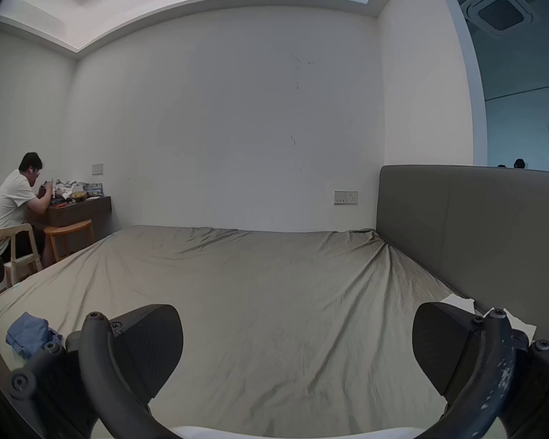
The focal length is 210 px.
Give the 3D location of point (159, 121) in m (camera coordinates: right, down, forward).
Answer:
(-0.919, -0.735, 1.336)

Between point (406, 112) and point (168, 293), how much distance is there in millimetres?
1545

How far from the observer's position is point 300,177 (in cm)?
139.2

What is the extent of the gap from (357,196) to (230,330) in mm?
1228

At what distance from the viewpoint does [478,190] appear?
46.2cm

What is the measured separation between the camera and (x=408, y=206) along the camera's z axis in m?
0.95

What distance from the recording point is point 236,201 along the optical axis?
57.23 inches

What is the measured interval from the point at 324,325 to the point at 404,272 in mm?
514

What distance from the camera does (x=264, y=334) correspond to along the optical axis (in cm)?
53.2

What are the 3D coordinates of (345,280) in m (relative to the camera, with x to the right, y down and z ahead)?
(0.292, 0.260, 0.803)

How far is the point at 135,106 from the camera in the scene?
130.7cm

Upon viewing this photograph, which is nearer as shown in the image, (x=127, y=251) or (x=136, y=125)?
(x=127, y=251)

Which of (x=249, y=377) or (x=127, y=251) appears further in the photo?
(x=127, y=251)

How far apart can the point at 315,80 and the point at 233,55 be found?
0.66 m

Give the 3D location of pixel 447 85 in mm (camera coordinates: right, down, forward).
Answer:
(773, -609, 569)

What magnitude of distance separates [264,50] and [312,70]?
0.40 metres

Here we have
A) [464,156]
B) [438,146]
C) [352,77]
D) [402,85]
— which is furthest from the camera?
[352,77]

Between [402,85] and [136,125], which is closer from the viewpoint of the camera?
[402,85]

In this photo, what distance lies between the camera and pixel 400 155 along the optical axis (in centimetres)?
109.5

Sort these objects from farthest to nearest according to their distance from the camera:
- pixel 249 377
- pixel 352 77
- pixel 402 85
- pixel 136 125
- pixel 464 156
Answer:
1. pixel 136 125
2. pixel 352 77
3. pixel 402 85
4. pixel 464 156
5. pixel 249 377

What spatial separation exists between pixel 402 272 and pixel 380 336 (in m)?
0.45

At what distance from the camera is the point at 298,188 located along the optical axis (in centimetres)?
141.2

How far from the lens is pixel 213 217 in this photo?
58.64 inches
